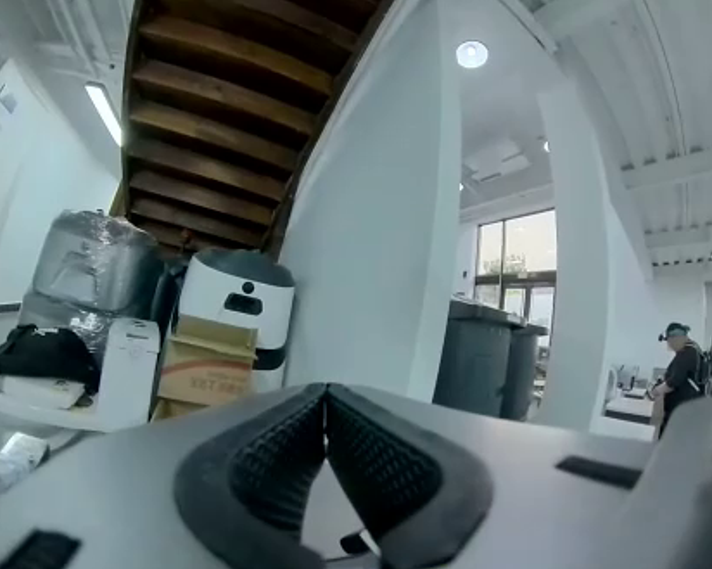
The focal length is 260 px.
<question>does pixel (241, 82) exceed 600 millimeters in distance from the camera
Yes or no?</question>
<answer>Yes.</answer>
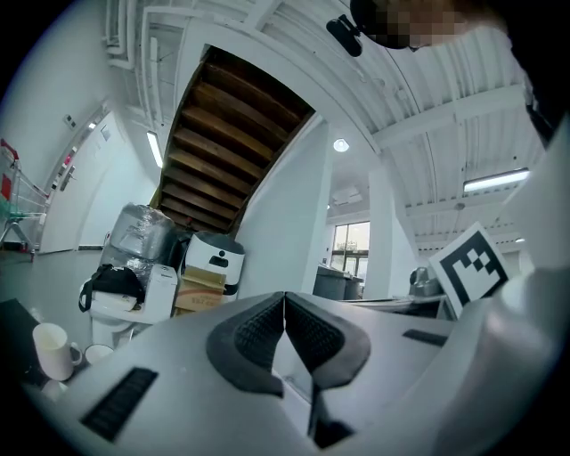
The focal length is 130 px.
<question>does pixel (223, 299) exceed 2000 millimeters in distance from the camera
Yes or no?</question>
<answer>No.</answer>
